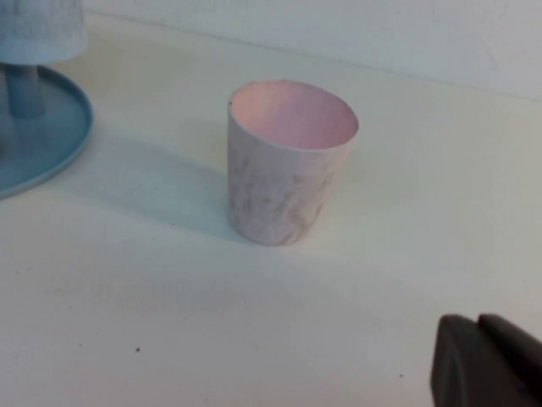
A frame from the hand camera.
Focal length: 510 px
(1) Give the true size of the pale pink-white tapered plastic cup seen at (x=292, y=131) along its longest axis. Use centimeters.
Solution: 9.9 cm
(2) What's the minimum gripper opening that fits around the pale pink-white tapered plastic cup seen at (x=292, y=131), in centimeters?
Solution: 6.4 cm
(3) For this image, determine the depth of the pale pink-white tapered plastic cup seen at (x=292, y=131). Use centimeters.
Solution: 32.4 cm
